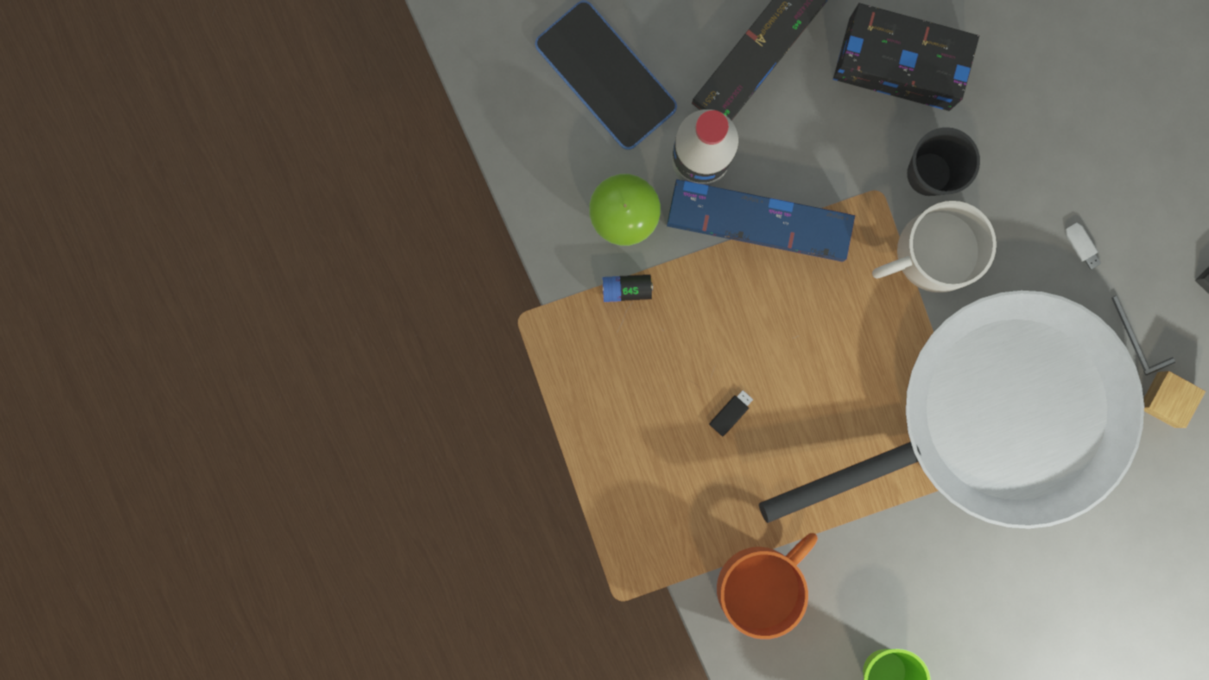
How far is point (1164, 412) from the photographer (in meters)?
2.084

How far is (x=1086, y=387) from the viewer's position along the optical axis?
6.966 ft

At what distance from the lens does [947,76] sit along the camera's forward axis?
2059 millimetres

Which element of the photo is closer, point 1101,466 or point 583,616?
point 1101,466

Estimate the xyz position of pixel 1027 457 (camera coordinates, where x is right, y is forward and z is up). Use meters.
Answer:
(0.434, 2.120, -0.121)

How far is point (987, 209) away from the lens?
213.5 cm

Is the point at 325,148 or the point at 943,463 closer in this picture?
the point at 943,463

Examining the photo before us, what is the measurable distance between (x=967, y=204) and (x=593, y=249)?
0.383 metres

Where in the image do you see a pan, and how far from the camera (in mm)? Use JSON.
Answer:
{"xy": [1010, 414], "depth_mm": 2122}

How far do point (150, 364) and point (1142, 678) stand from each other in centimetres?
147.4

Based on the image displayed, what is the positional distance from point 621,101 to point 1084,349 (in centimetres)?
54.0

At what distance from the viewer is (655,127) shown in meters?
2.130

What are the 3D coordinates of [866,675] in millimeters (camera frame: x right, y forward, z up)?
(257, 2028, -329)

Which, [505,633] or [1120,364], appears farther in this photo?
[505,633]

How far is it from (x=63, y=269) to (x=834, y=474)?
4.387ft

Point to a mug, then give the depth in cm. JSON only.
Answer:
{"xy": [765, 589], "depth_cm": 211.5}

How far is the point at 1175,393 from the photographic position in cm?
208.5

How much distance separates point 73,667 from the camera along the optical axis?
2.905 meters

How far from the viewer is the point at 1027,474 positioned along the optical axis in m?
2.120
